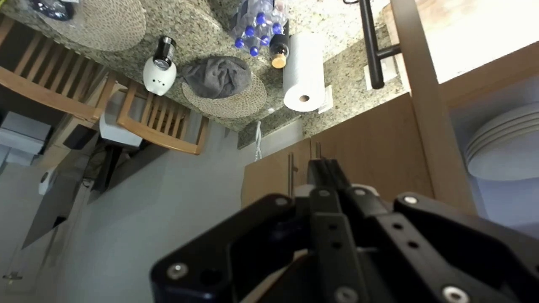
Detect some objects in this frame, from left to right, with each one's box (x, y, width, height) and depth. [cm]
- wooden chair: [0, 16, 101, 106]; 135.8 cm
- round woven placemat: [38, 0, 109, 51]; 107.5 cm
- white paper towel roll: [38, 166, 19, 29]; 297.3 cm
- wooden chair: [117, 80, 92, 75]; 167.7 cm
- dark bottle: [153, 36, 23, 34]; 107.7 cm
- gray cloth: [181, 56, 70, 43]; 121.5 cm
- round woven placemat: [182, 74, 85, 44]; 141.5 cm
- wooden cabinet: [241, 138, 70, 69]; 89.6 cm
- dark bottle: [270, 22, 19, 47]; 107.0 cm
- white paper towel roll: [283, 33, 42, 79]; 110.6 cm
- wooden cabinet: [311, 93, 123, 109]; 65.9 cm
- white plate: [466, 117, 73, 44]; 58.4 cm
- white plate: [466, 102, 73, 48]; 56.2 cm
- white plate: [467, 125, 72, 56]; 60.1 cm

